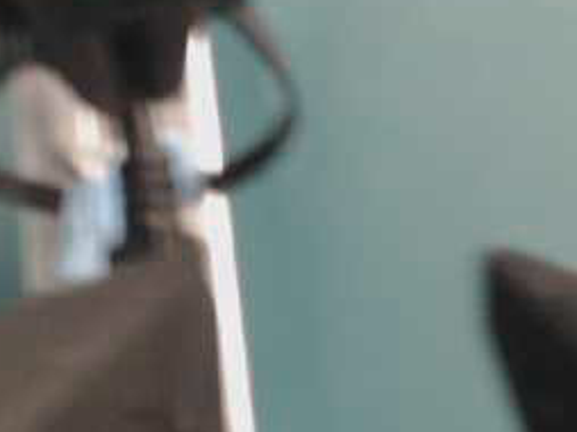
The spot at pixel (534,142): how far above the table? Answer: 0.000 metres
